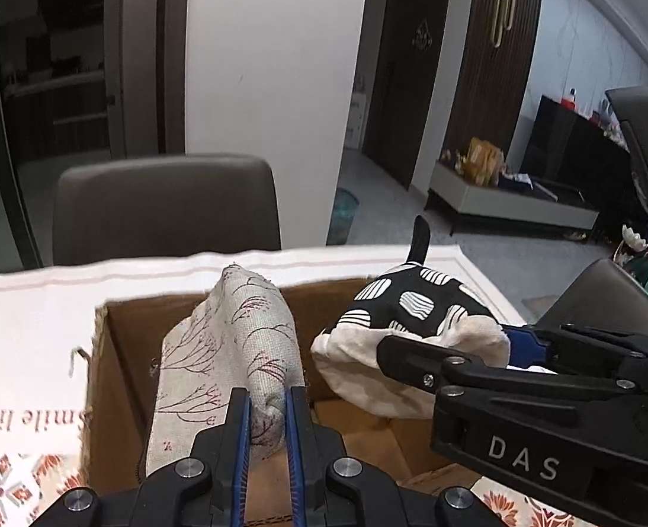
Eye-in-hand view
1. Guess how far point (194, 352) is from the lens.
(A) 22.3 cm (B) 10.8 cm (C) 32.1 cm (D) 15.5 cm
(D) 15.5 cm
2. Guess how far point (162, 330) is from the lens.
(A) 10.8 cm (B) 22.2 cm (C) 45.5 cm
(B) 22.2 cm
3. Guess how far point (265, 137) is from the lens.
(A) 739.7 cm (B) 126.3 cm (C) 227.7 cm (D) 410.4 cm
(B) 126.3 cm
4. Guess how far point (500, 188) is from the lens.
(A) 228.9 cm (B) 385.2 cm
(A) 228.9 cm
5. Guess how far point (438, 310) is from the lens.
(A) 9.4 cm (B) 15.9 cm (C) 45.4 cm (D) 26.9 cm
(B) 15.9 cm
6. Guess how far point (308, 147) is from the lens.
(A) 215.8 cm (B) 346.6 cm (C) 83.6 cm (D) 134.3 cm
(D) 134.3 cm
